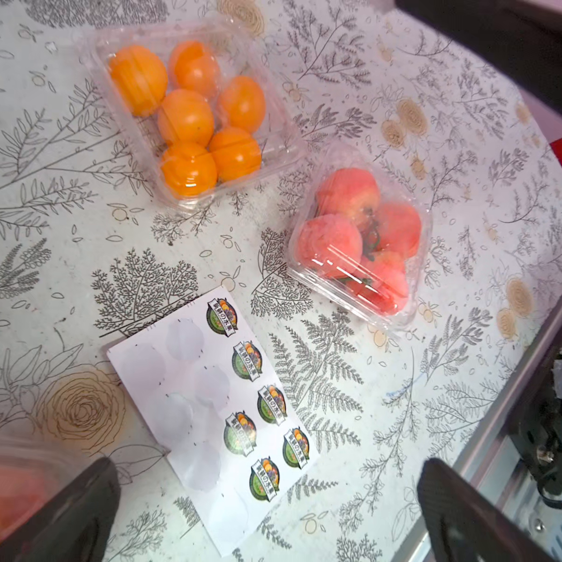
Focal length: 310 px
Q: Is the breadth of the sticker sheet smaller than 3 centimeters?
A: no
Q: I'm curious how long the sticker sheet is. Report lengths in cm.
A: 11.5 centimeters
